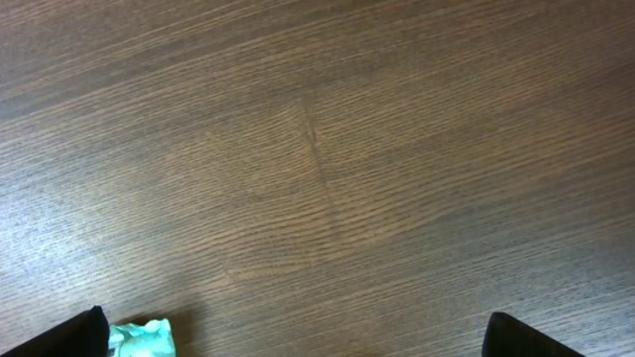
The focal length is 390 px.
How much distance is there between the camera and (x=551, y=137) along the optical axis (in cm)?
25.4

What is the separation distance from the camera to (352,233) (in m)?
0.247

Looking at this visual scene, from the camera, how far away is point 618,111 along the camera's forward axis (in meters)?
0.257

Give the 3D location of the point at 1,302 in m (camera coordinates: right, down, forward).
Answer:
(-0.203, 0.080, 0.236)

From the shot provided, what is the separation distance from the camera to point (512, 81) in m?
0.254

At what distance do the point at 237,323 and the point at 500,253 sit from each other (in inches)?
6.79

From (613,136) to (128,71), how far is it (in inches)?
12.24

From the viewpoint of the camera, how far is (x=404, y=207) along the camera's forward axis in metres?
0.249

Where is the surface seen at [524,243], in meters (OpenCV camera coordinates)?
(0.131, 0.041, 0.252)

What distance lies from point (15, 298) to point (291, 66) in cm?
23.2

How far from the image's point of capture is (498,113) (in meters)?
0.253

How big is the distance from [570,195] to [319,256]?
164mm

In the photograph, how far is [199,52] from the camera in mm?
245

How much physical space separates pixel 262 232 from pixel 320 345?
0.080m

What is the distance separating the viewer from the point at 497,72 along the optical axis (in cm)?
25.4

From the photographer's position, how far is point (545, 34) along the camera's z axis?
0.256 meters

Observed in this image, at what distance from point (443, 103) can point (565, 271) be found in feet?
0.431

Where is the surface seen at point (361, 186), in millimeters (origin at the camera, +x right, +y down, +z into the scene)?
(27, 5, 248)
